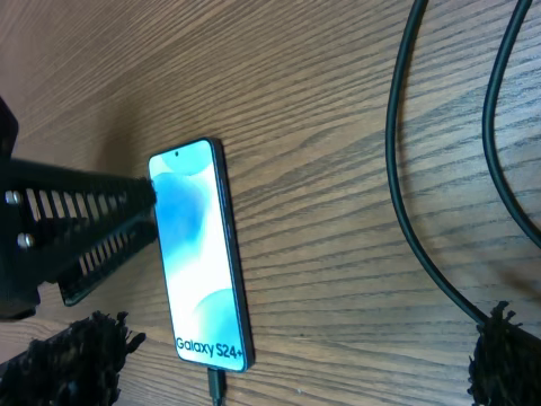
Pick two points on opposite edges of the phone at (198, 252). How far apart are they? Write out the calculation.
True size ≈ 15.6 cm
Edge pixels: (183, 145), (216, 367)
Size in pixels = √((216 − 183)² + (367 − 145)²) = 224 px
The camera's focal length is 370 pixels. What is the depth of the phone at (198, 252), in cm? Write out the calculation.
Depth = focal length × true size ÷ size in pixels = 370 × 15.6 ÷ 224 = 25.8 cm
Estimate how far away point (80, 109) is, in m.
0.342
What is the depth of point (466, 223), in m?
0.167
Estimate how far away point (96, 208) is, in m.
0.194
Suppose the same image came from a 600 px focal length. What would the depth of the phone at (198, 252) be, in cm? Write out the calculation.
Depth = focal length × true size ÷ size in pixels = 600 × 15.6 ÷ 224 = 41.8 cm
